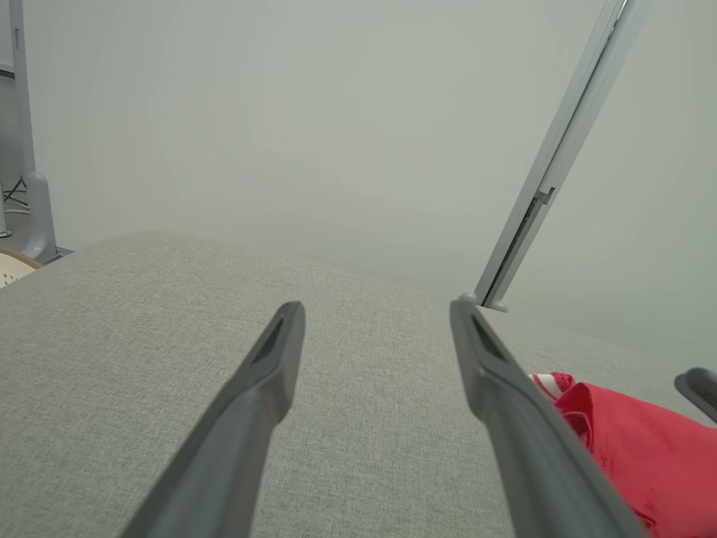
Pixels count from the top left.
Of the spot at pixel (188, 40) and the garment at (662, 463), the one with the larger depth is the spot at pixel (188, 40).
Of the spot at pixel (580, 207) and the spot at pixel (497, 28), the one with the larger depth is the spot at pixel (580, 207).
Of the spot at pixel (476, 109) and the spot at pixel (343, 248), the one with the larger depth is the spot at pixel (343, 248).
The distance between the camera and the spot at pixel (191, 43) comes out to 26 inches.
